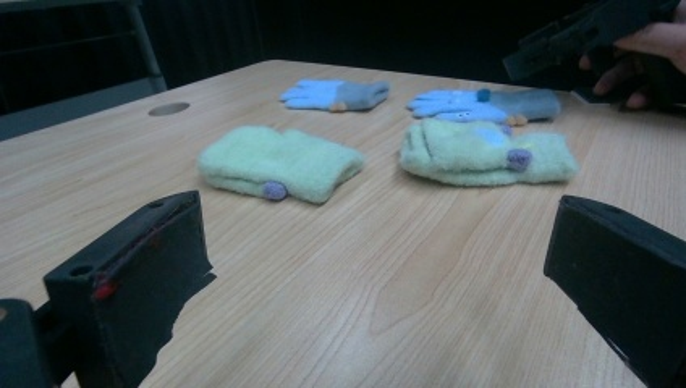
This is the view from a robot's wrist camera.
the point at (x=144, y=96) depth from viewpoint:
156.2cm.
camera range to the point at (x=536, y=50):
30.8cm.
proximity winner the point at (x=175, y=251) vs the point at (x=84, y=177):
The point at (x=175, y=251).
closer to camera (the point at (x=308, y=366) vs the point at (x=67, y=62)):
The point at (x=308, y=366).
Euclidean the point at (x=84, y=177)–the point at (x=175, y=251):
28.9cm.
